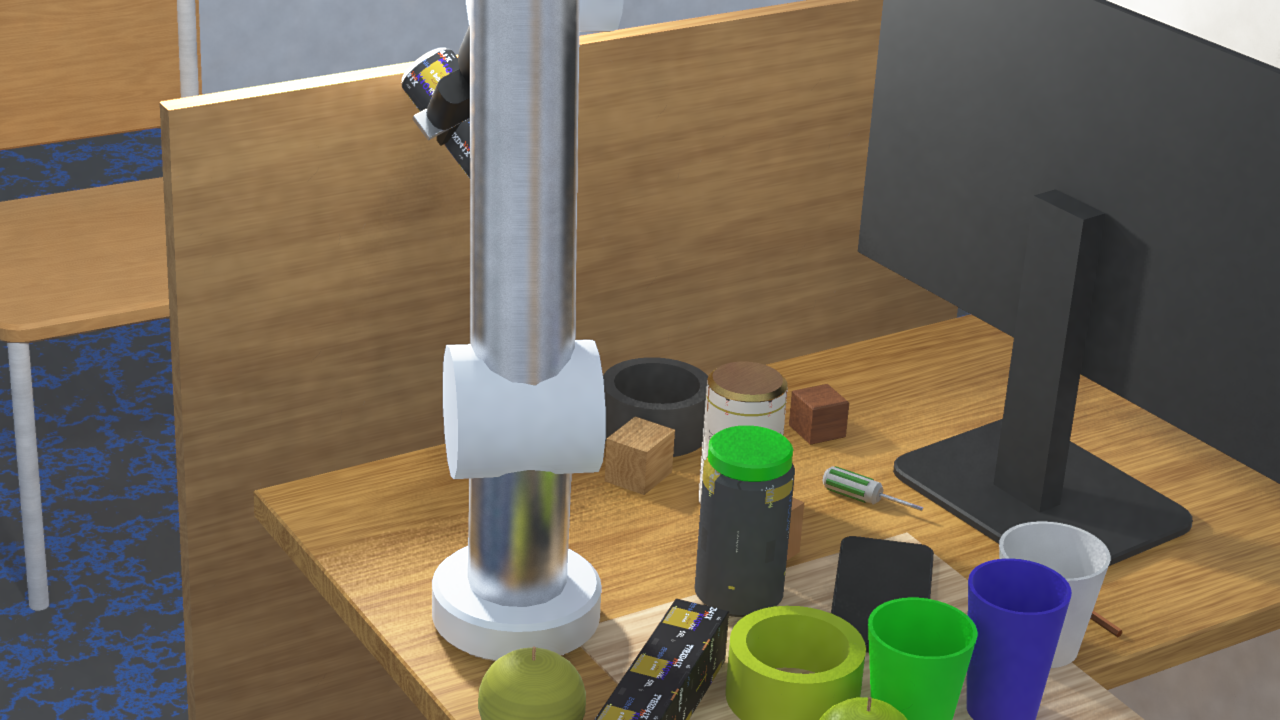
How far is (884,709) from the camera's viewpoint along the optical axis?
161.6 cm

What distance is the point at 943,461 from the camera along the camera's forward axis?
2047mm

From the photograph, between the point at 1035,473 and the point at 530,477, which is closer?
the point at 530,477

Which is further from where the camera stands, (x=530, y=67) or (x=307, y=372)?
(x=307, y=372)

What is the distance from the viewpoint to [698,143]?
7.327 ft

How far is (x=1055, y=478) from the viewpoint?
77.64 inches

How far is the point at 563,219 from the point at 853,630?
0.374 meters

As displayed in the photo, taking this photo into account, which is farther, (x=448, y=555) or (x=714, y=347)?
(x=714, y=347)

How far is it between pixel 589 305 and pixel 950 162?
41.5cm

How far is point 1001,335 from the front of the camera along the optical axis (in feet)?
7.525

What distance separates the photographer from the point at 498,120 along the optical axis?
1624mm

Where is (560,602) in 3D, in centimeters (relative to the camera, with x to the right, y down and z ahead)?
(-6.0, 18.3, 177.2)

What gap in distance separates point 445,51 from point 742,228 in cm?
44.6

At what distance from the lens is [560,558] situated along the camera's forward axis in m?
1.766

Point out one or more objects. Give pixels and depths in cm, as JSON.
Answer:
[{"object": "block", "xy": [639, 455], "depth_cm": 197.6}, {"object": "cube", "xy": [818, 414], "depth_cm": 206.9}]

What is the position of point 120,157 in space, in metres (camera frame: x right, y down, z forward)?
(-1.073, -0.418, 4.855)

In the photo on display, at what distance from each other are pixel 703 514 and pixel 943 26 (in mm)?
475

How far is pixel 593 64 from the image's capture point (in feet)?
6.989
